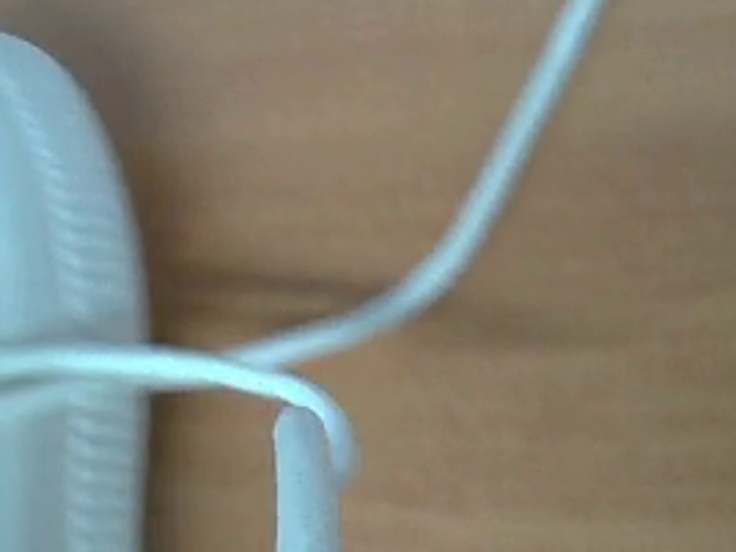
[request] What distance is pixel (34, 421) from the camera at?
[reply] 213 mm.
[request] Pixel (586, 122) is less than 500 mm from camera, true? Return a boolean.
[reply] True
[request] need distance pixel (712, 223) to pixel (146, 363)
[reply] 119 mm.
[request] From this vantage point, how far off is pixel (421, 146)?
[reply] 249 mm.
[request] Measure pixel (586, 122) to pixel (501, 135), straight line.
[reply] 19 mm.
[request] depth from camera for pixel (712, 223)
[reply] 218 mm.
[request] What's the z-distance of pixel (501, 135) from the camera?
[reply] 241 mm.
